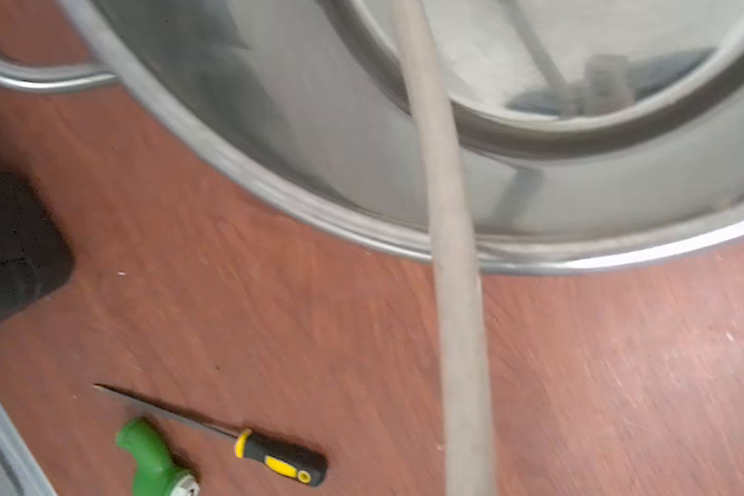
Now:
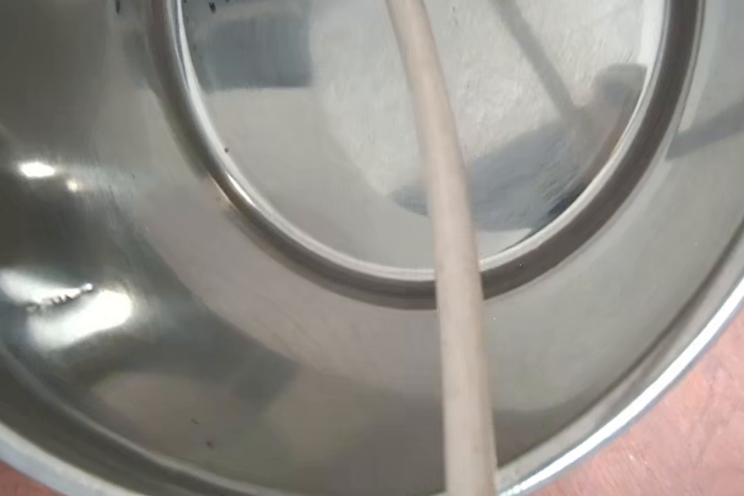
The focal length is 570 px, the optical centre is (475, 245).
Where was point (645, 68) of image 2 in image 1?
out of view
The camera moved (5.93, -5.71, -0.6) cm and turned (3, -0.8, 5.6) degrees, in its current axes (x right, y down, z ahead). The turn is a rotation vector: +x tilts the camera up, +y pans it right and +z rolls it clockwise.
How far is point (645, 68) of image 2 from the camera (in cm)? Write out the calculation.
In image 1: out of view, so can't triangulate
Depth ≈ 24.4 cm
